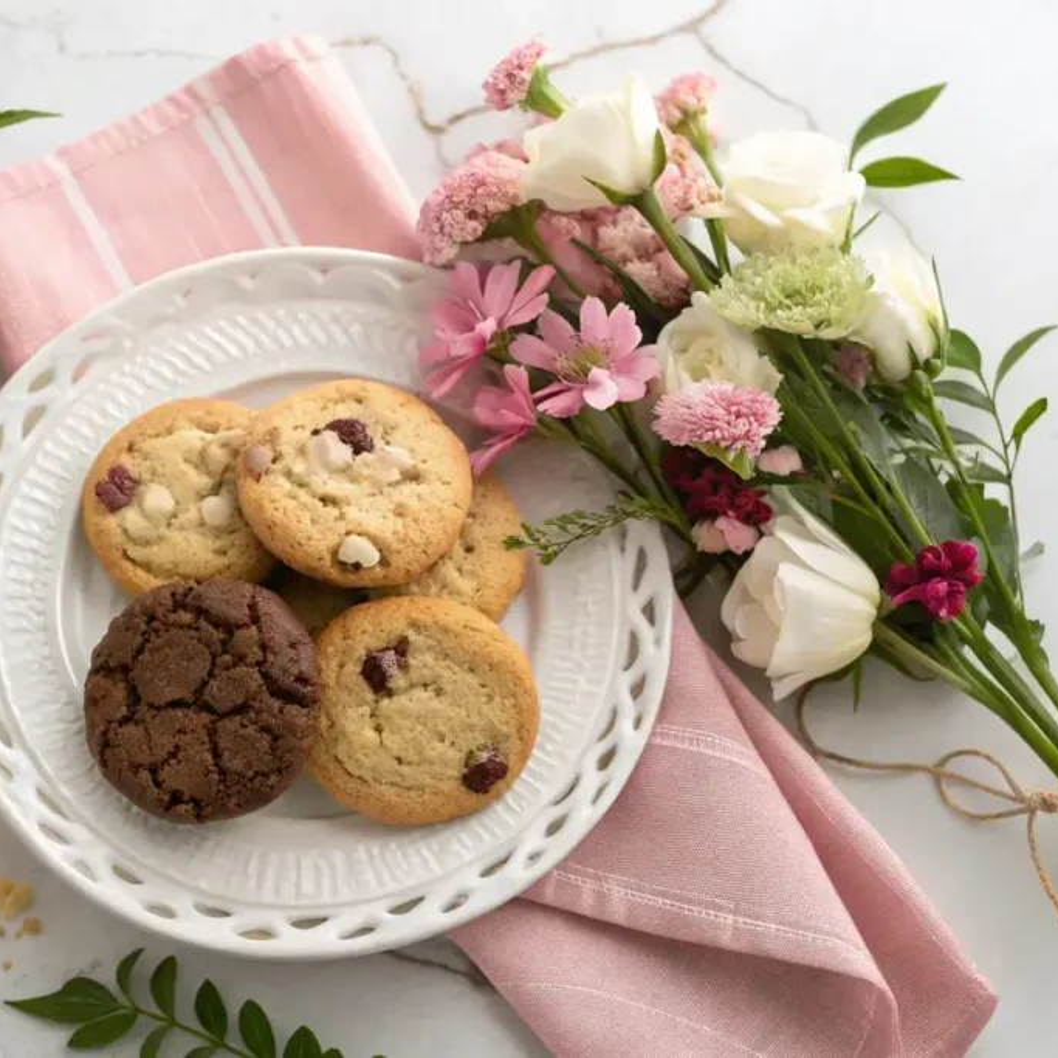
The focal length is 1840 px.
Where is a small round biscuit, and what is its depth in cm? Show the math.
Pixel: (353, 482)
Endpoints: (240, 459), (467, 508)
Span in pixels = √((467 - 240)² + (508 - 459)²) = 232 px
Actual span ≈ 7.5 cm
Distance = focal length · actual span / span in pixels = 1840 · 7.5 / 232 = 59.5 cm
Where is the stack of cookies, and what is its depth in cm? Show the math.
Pixel: (327, 620)
Endpoints: (95, 465), (524, 764)
Span in pixels = √((524 - 95)² + (764 - 465)²) = 523 px
Actual span ≈ 16.9 cm
Distance = focal length · actual span / span in pixels = 1840 · 16.9 / 523 = 59.5 cm
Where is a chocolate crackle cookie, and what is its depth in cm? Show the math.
Pixel: (203, 702)
Endpoints: (152, 812), (254, 587)
Span in pixels = √((254 - 152)² + (812 - 587)²) = 247 px
Actual span ≈ 7.9 cm
Distance = focal length · actual span / span in pixels = 1840 · 7.9 / 247 = 58.9 cm
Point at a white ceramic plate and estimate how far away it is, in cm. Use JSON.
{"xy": [65, 611], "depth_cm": 62.3}
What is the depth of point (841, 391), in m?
0.590
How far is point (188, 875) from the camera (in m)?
0.596
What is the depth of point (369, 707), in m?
0.596
